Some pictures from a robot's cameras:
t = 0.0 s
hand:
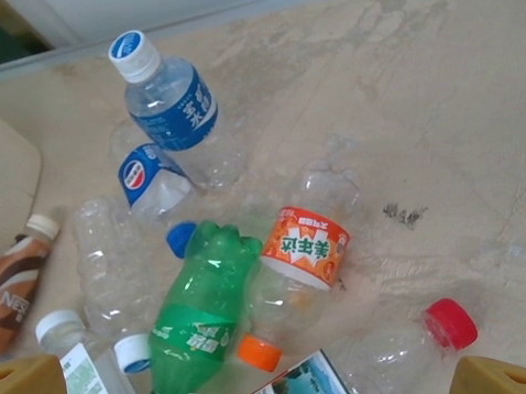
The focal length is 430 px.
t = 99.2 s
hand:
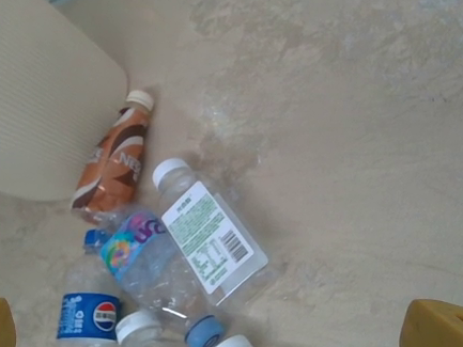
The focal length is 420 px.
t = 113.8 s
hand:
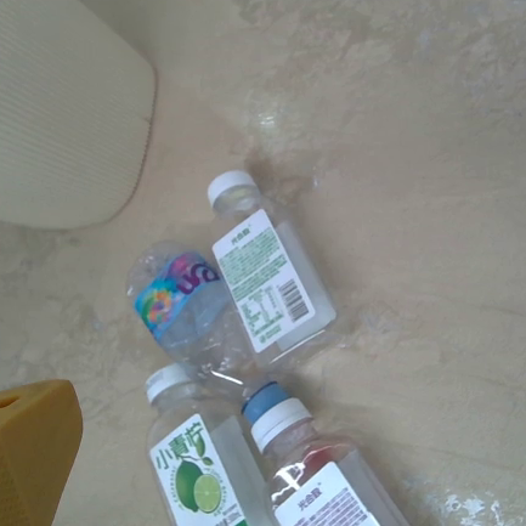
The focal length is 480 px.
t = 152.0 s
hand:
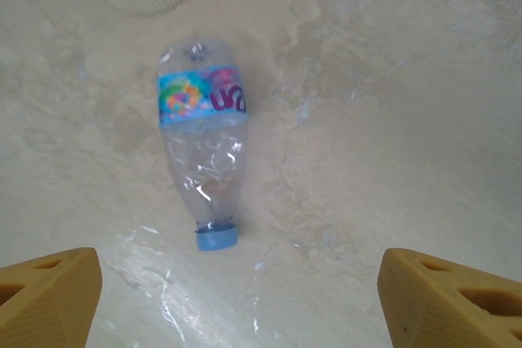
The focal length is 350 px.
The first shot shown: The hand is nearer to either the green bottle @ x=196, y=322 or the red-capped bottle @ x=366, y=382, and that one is the red-capped bottle.
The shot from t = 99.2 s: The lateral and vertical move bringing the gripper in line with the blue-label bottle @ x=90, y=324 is 11.0 cm to the left and 23.7 cm down.
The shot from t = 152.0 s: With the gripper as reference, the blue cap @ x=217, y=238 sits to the left.
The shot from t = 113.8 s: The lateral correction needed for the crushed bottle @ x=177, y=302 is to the left.
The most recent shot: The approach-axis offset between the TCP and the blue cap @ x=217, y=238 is 12.9 cm.
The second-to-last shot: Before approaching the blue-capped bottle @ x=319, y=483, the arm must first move 0.3 cm to the right and 18.8 cm down.
